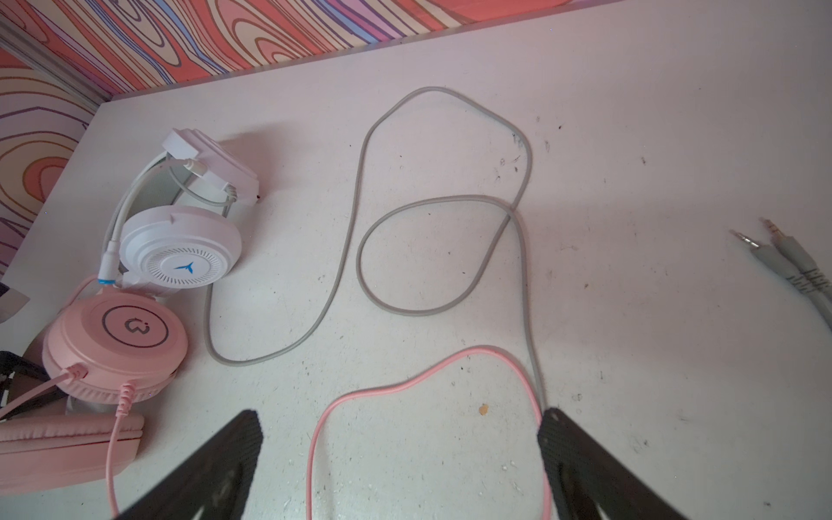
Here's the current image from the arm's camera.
1. If you convert top-origin pixel y to y-up coordinates using y' = height - y, which has the larger y', the pink headset seen at [114, 341] or the white headset seen at [180, 252]?
a) the white headset b) the pink headset
a
2. Which of the pink headset seen at [114, 341] or the white headset seen at [180, 252] survives longer if the picture is cropped downward from its top?
a) the white headset b) the pink headset
b
